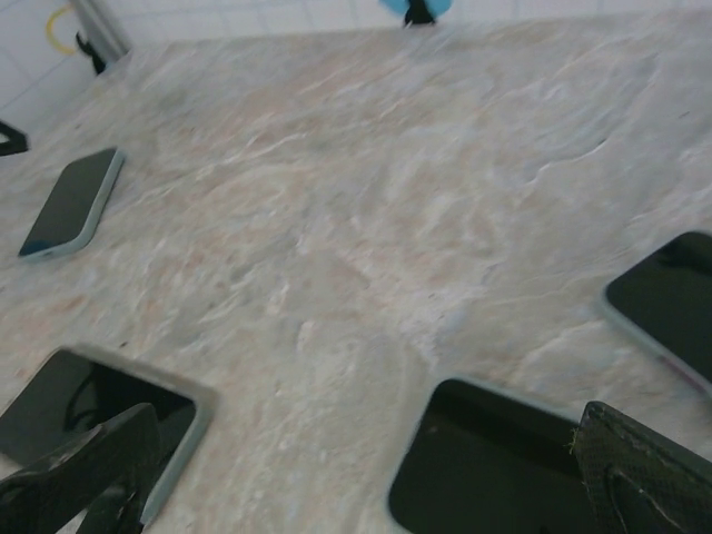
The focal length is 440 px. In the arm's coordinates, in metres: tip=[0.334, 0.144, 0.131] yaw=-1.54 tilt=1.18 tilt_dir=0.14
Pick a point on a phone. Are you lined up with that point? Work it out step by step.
Phone: pixel (65, 225)
Spot straight below the gripper: (440, 525)
Error right in the image ≈ -0.322 m
Error up in the image ≈ 0.259 m
Image right, in the arm's axes = (cos(yaw), sin(yaw)) = (cos(-1.54), sin(-1.54)) = (0.031, -1.000)
Image up, in the arm's axes = (-sin(yaw), cos(yaw)) = (1.000, 0.031)
Move = error right × image right + error up × image up = -0.322 × (0.031, -1.000) + 0.259 × (1.000, 0.031) = (0.249, 0.330) m
Goal = tip + move = (0.334, 0.144) + (0.249, 0.330) = (0.583, 0.474) m
Length of the move = √(0.249² + 0.330²) = 0.413 m
Lined up (within 0.02 m)? 0.413 ≥ 0.02, so no
